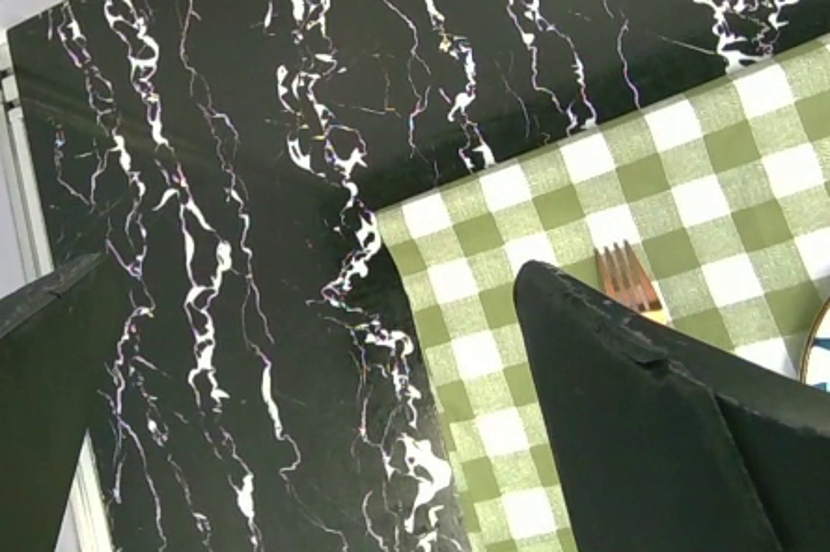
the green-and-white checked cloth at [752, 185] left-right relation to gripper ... Right
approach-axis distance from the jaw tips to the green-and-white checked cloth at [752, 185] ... 0.182 m
